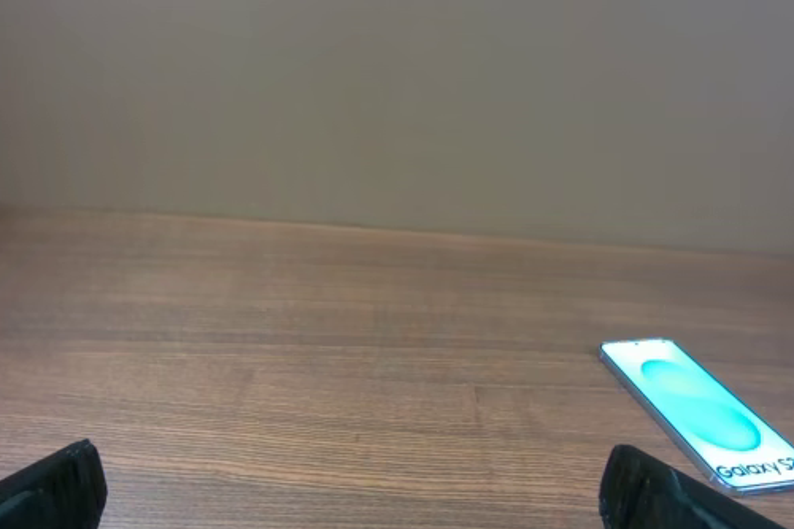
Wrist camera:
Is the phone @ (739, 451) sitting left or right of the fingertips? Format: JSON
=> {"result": "right"}
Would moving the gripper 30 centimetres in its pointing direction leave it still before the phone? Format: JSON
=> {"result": false}
